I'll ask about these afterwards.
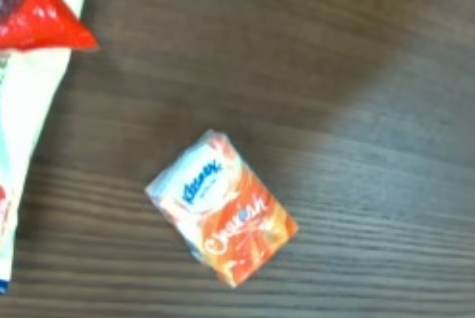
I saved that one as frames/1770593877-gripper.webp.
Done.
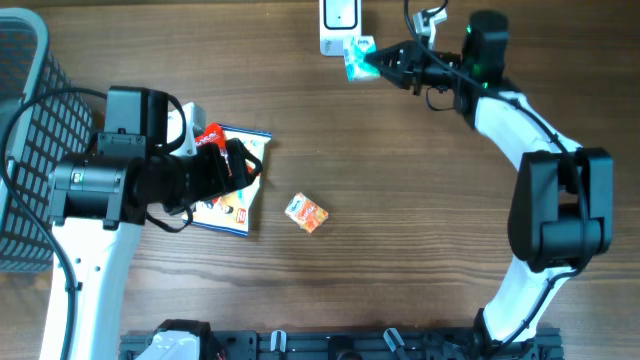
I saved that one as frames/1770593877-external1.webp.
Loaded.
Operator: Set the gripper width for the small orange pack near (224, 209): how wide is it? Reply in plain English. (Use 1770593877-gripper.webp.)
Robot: 5.1 centimetres, roughly.
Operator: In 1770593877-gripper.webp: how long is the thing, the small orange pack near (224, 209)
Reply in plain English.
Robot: Roughly 7.5 centimetres at its longest.
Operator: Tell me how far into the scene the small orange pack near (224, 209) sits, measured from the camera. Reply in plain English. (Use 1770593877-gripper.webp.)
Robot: That's 33.1 centimetres.
